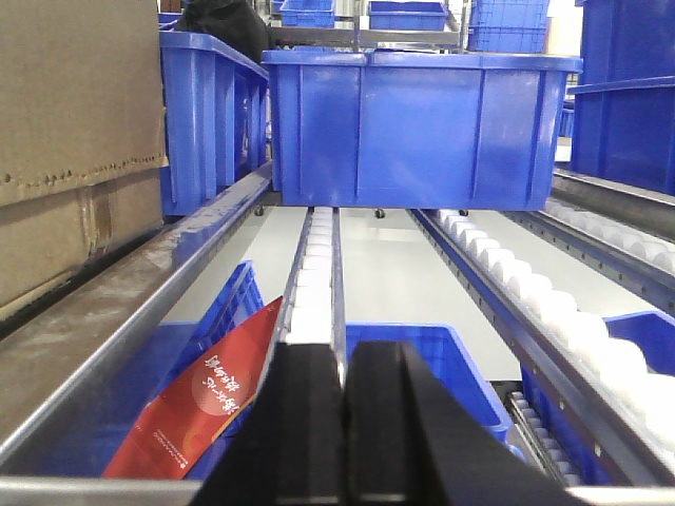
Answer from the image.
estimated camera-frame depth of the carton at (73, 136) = 31.3 cm
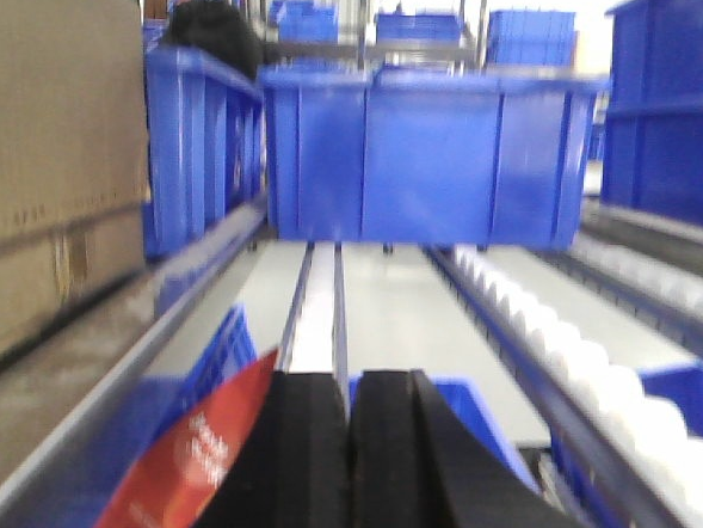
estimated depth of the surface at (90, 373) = 25.8 cm
